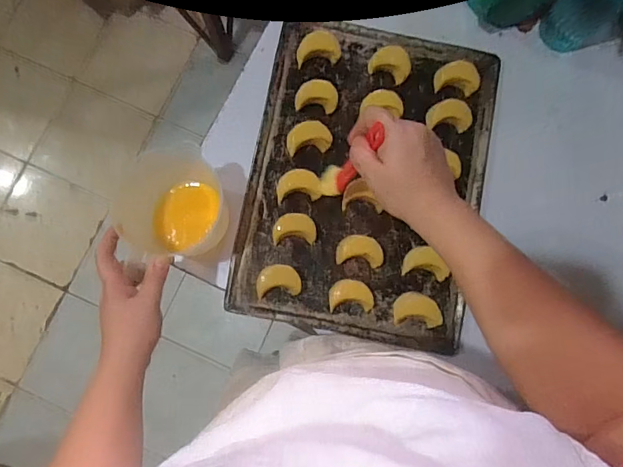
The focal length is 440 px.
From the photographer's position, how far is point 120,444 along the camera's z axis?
40.3 cm

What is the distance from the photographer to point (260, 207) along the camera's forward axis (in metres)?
0.63

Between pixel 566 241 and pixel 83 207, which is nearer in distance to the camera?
pixel 566 241

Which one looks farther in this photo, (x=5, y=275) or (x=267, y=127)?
(x=5, y=275)

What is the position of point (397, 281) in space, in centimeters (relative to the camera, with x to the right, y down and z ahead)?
(12.4, 6.9, 63.4)

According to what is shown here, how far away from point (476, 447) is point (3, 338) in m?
1.54

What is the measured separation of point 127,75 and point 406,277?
1.29 m

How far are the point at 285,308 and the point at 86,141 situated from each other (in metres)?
1.18

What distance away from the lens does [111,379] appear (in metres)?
0.41

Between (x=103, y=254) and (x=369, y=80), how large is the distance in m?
0.45

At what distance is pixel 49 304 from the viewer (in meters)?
1.36

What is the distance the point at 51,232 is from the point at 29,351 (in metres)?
0.37

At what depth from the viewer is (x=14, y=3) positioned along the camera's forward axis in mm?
1492

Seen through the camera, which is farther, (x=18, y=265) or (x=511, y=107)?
(x=18, y=265)

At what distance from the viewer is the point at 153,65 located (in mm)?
1516

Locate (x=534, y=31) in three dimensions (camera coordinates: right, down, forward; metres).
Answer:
(0.346, -0.313, 0.684)

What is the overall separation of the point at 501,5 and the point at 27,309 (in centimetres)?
146.8

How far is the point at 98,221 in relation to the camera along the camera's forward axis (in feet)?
4.69

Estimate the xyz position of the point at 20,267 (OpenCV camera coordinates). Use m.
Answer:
(-0.905, 0.105, 1.371)

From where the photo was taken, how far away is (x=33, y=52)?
1484 mm

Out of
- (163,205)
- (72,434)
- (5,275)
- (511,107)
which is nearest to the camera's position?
(72,434)

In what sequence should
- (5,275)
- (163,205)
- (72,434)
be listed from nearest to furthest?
1. (72,434)
2. (163,205)
3. (5,275)

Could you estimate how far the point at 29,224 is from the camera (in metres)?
1.40
